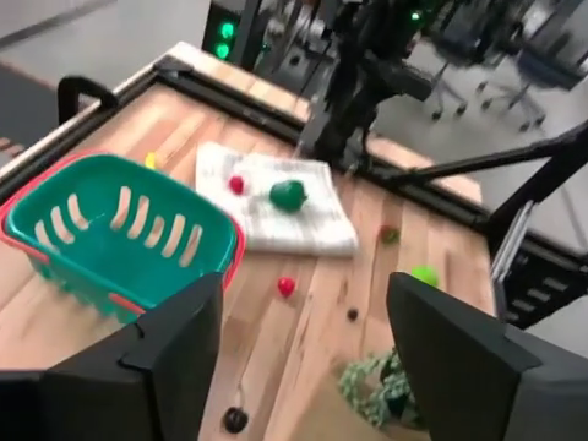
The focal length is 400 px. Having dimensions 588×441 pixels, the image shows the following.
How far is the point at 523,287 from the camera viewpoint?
87.7 cm

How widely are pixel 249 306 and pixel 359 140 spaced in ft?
1.475

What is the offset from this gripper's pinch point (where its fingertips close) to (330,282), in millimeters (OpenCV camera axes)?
(48, 73, 487)

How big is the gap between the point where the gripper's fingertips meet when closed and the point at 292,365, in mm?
409

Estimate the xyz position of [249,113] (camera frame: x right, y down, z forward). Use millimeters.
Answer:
(-91, -216, 798)

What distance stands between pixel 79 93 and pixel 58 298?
0.375 metres

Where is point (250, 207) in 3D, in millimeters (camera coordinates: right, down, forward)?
(-67, -20, 605)

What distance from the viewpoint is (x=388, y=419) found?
46.2 cm

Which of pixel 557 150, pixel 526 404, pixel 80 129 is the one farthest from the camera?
pixel 557 150

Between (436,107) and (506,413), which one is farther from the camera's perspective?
(436,107)

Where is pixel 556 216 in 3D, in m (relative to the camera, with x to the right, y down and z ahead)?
(1.763, -0.028, 2.722)

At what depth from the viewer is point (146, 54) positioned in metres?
2.398

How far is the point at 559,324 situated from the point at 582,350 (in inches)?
5.76

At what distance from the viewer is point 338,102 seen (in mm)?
717

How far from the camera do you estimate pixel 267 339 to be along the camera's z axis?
1.632 ft

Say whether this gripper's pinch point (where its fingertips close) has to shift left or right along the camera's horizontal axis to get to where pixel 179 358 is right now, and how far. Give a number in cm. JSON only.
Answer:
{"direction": "left", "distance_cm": 2.6}

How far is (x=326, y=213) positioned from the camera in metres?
0.656

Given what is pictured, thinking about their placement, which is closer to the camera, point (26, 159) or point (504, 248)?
point (26, 159)

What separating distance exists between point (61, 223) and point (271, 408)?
341 millimetres

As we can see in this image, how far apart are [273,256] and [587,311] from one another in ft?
7.520

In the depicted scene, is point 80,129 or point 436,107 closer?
point 80,129

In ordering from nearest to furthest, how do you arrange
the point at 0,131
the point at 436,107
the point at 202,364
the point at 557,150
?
1. the point at 202,364
2. the point at 557,150
3. the point at 0,131
4. the point at 436,107

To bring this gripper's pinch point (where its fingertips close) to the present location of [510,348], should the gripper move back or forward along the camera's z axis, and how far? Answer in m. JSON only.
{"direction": "back", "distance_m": 0.043}

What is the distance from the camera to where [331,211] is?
0.663m

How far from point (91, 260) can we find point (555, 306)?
92.6 cm

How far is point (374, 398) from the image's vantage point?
1.540 ft

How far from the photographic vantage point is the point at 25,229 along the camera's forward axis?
15.66 inches
